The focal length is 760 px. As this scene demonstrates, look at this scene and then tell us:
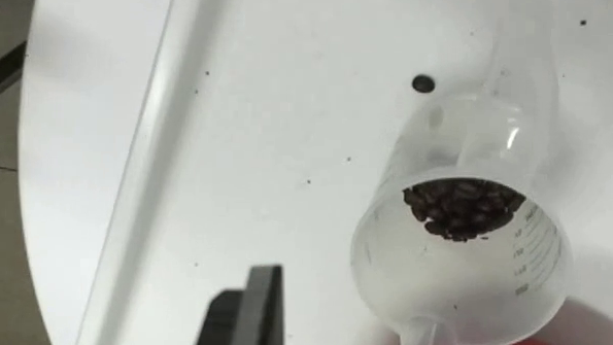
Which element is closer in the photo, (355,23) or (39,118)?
(355,23)

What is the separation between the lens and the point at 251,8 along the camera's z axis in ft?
1.119

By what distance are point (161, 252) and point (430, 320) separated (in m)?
0.175

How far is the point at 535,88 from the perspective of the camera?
0.325m

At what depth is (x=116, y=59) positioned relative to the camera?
371 mm

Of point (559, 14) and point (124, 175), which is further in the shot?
point (124, 175)

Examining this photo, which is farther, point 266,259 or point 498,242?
point 266,259

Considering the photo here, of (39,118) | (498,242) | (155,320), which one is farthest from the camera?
(155,320)

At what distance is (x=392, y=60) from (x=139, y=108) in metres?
0.116

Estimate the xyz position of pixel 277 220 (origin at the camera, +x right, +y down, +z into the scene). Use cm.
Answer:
(-1.5, 2.6, 39.7)

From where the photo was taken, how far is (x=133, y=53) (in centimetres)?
36.8

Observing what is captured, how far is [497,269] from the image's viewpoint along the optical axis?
0.334m

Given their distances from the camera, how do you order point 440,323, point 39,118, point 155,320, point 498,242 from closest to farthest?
point 440,323, point 498,242, point 39,118, point 155,320

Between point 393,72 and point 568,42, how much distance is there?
77 millimetres

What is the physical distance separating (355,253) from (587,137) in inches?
5.13

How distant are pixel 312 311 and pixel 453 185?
124 mm

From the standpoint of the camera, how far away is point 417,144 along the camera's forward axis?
33.1 centimetres

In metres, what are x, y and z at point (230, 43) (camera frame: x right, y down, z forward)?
(-0.035, -0.059, 0.351)

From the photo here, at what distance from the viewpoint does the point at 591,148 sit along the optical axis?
0.344 meters

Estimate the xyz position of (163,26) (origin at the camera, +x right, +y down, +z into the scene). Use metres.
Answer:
(-0.060, -0.062, 0.327)

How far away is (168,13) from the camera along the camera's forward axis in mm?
323

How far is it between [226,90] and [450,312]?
0.147 meters

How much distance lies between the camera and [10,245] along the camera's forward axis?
1553mm
